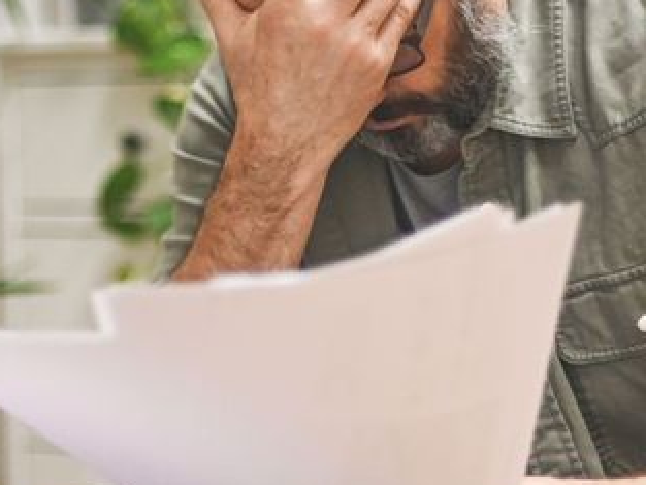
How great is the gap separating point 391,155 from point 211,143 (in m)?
0.15

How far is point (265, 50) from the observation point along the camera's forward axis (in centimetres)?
122

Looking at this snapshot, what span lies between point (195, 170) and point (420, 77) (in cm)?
22

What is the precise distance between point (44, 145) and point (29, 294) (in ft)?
0.61

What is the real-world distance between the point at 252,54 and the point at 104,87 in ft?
3.67

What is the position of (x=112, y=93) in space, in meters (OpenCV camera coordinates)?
(-0.25, -0.18, 2.33)

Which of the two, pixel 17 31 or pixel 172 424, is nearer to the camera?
pixel 172 424

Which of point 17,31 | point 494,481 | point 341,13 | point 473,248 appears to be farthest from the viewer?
point 17,31

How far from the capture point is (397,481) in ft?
2.73

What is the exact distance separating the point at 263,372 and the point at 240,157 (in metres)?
0.53

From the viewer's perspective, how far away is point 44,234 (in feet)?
7.75

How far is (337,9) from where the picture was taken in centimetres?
120

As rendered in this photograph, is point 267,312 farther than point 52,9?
No

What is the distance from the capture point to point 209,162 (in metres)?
1.41

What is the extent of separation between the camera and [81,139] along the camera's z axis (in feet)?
7.67

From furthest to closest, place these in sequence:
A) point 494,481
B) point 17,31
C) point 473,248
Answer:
point 17,31 > point 494,481 > point 473,248

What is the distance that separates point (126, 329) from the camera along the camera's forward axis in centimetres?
74

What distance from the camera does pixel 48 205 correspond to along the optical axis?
236 cm

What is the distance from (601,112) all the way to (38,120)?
3.96ft

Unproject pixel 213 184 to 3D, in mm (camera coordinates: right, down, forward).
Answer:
(-80, -42, 1410)

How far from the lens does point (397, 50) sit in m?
1.24

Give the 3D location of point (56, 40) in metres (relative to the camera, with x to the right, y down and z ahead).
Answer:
(-0.32, -0.24, 2.33)
